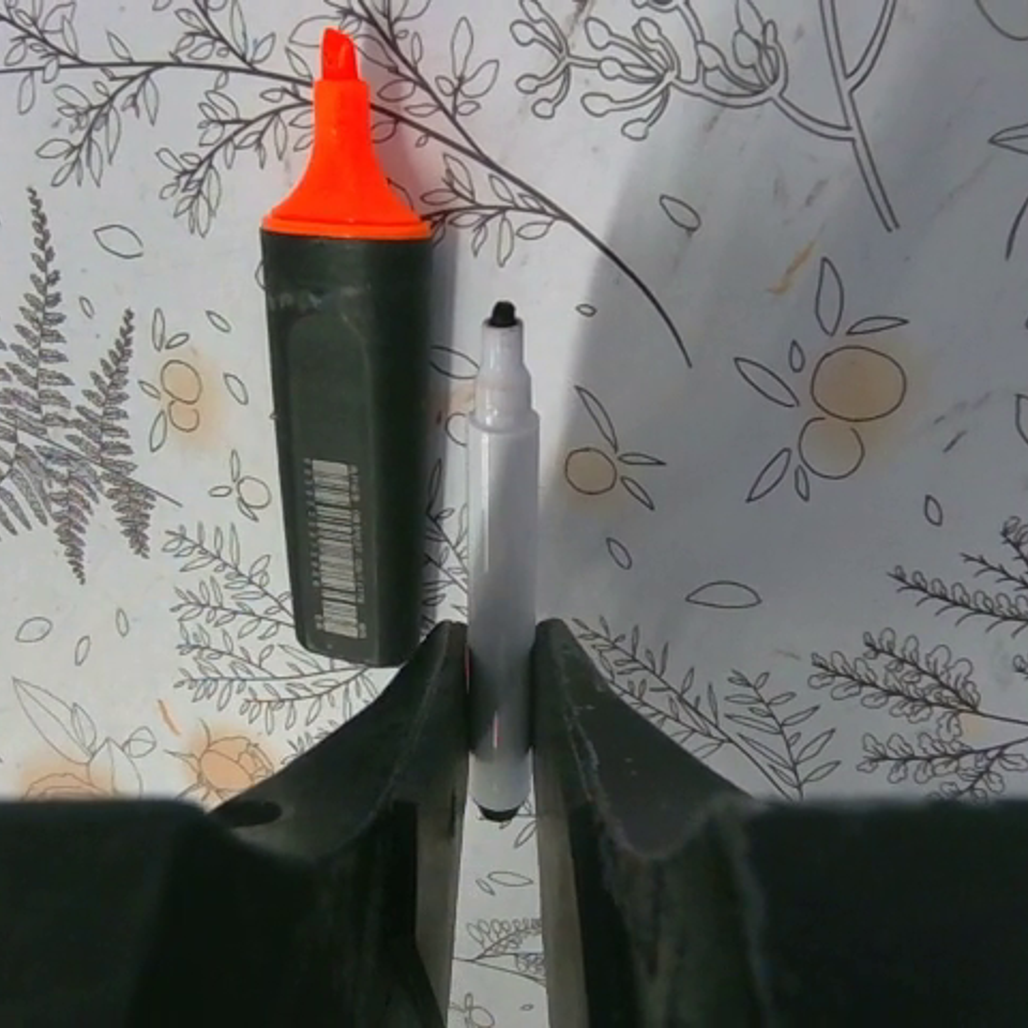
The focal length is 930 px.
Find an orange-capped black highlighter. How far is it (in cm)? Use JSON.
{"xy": [345, 240], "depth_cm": 13.4}
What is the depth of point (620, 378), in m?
0.144
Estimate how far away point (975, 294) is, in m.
0.124
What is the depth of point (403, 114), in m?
0.142
